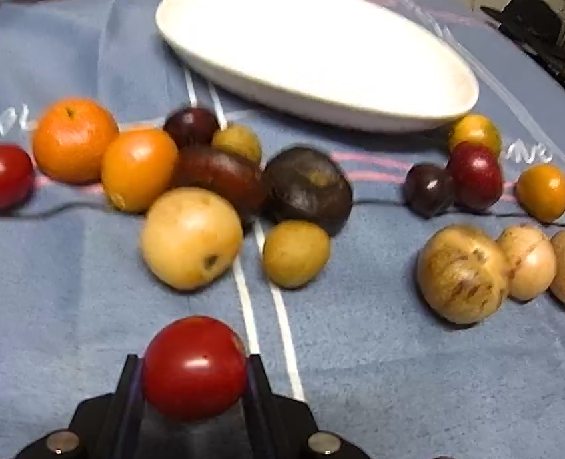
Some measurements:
> Let me check the distance from the small red fruit at x=195, y=368 to the spot at x=539, y=237. (in m) A rough figure will do.
0.19
> For this image, determine the depth of the oval white plate at x=318, y=52. (in m) A rough figure will do.
0.32
> From the camera's viewpoint, is the small red fruit at x=195, y=368 closer in than the spot at x=274, y=110?
yes
> What's the distance from my viewpoint to the spot at x=458, y=32 in m? A rough figure will do.
0.45
> Work out how much farther the spot at x=288, y=78 lies from the camera than the spot at x=539, y=237 does. (in m) A rough figure will do.
0.09
> Give me the range from the camera to the spot at x=184, y=167. (in m) A rough figure will do.
0.16
